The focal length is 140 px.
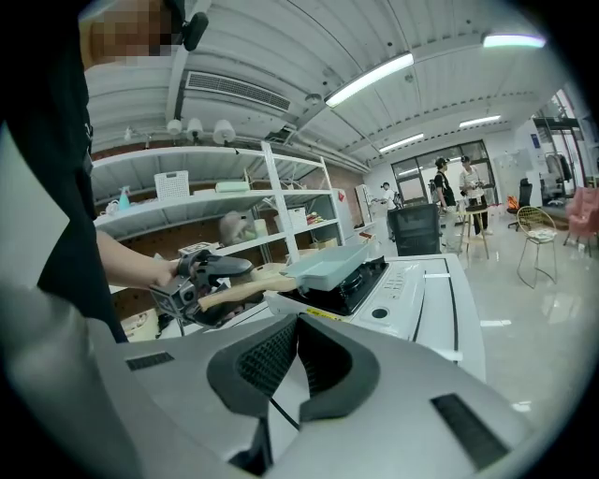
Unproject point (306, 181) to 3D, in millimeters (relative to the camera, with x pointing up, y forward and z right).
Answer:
(1197, 2596, 122)

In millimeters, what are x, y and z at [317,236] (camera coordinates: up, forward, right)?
(117, 2433, 305)

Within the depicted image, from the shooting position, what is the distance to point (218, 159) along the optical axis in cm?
107.9

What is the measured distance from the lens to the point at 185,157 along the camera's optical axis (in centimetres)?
85.5

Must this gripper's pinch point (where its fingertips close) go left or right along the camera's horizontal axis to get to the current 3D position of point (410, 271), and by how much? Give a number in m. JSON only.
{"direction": "right", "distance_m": 0.246}

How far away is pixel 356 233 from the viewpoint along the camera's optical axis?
8.364 feet

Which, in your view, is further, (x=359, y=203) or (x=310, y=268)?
(x=359, y=203)

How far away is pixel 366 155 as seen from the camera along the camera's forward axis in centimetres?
400.7

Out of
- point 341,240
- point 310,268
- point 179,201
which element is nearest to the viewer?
point 310,268

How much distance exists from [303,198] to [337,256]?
1.704m

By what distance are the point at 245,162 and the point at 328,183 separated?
119.7cm

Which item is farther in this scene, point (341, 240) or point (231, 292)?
point (341, 240)

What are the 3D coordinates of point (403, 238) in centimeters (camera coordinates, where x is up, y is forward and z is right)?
(5.3, 132.2, 111.3)

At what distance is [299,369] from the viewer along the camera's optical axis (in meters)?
0.205

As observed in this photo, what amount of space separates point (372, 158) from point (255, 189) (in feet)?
15.109

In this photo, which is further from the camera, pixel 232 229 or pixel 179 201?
pixel 232 229

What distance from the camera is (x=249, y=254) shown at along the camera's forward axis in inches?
67.68

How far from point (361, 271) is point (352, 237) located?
2.194m

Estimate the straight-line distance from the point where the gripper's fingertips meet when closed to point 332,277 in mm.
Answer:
150

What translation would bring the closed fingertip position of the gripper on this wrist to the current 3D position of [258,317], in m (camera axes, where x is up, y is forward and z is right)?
(-0.179, 0.295, -0.122)

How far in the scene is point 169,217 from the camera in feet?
3.093

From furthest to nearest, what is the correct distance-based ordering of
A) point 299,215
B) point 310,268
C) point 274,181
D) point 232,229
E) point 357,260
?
point 299,215 → point 274,181 → point 232,229 → point 310,268 → point 357,260

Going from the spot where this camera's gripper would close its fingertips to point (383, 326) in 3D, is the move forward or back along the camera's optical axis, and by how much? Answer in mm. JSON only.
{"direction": "forward", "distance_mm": 46}

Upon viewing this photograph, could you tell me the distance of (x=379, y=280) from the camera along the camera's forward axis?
271 millimetres

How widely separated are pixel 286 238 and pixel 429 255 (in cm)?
110.0

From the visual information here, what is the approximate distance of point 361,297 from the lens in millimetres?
230

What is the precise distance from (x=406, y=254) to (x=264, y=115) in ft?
8.000
